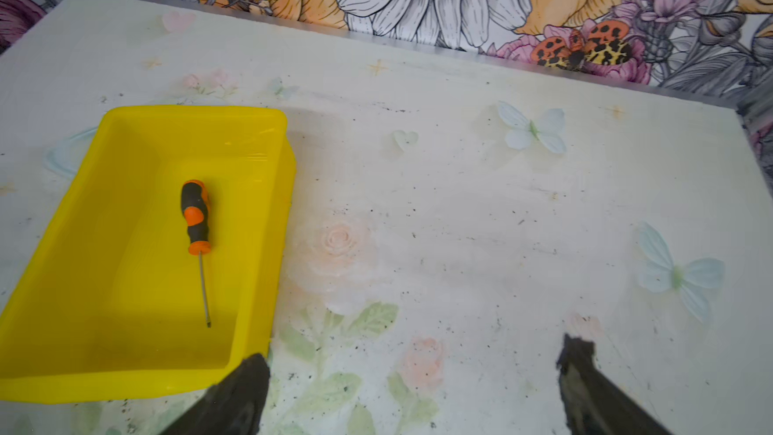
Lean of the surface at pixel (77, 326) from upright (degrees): 3 deg
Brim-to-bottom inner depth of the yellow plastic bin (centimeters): 7.2 centimeters
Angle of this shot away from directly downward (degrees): 23 deg
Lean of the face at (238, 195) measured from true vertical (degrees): 89 deg
